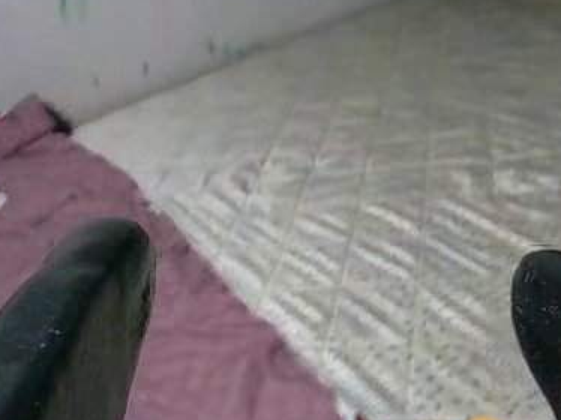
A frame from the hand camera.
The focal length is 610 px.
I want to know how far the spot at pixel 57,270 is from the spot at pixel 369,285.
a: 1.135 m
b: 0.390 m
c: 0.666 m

c

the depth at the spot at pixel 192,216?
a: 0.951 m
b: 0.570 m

a

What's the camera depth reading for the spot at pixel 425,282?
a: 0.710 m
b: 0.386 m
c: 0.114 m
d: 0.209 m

a

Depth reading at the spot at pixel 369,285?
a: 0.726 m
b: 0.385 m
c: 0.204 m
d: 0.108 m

a

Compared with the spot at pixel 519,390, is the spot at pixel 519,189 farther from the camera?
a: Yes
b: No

a

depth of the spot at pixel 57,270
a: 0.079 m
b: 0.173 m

a

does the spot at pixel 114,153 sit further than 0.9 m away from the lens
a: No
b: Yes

b

